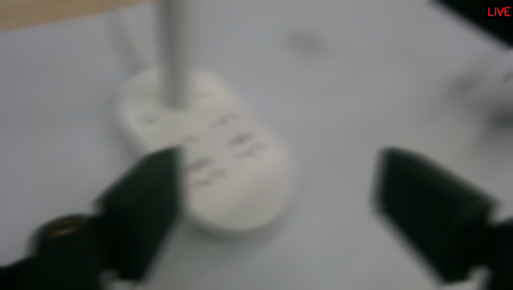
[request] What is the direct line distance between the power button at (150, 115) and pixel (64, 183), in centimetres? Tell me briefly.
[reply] 8.6 cm
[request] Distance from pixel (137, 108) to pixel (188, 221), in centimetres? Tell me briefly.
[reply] Somewhere around 10.4 cm.
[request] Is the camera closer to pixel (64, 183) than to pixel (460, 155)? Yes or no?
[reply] Yes.
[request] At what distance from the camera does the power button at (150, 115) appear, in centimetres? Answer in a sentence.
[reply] I'd say 21.7 cm.
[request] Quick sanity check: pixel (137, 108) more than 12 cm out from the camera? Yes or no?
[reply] Yes.
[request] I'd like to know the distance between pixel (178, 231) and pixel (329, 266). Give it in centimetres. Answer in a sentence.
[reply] I'd say 12.8 cm.
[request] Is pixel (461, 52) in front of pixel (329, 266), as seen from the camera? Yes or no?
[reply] No.
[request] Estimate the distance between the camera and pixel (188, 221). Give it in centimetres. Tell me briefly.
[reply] Close to 19.9 cm.
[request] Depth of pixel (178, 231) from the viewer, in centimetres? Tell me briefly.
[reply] Roughly 20.7 cm.
